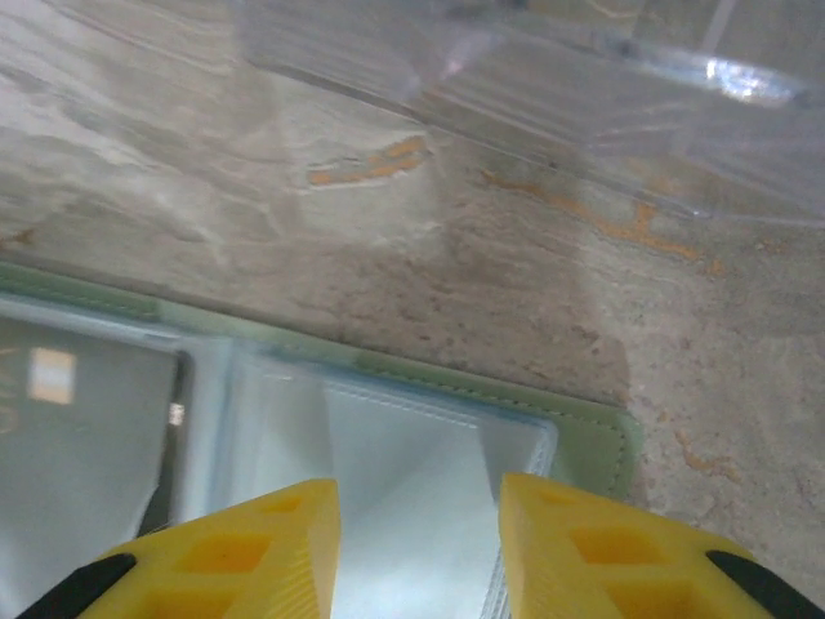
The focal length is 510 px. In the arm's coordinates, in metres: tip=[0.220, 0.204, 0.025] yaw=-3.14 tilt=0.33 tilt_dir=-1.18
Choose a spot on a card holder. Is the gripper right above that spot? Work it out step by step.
Card holder: pixel (594, 437)
Spot straight below the gripper: (426, 472)
Error right in the image: about 0.034 m
Error up in the image: about 0.007 m
Image right, in the arm's axes = (cos(yaw), sin(yaw)) = (cos(-3.14), sin(-3.14)) = (-1.000, -0.002)
Image up, in the arm's axes = (-sin(yaw), cos(yaw)) = (0.002, -1.000)
Move = error right * image right + error up * image up = 0.034 * (-1.000, -0.002) + 0.007 * (0.002, -1.000) = (-0.034, -0.007) m
Target = tip + move = (0.220, 0.204) + (-0.034, -0.007) = (0.186, 0.197) m
Distance to move = sqrt((-0.034)^2 + (-0.007)^2) = 0.035 m
Lined up (within 0.02 m)? 0.035 >= 0.02, so no
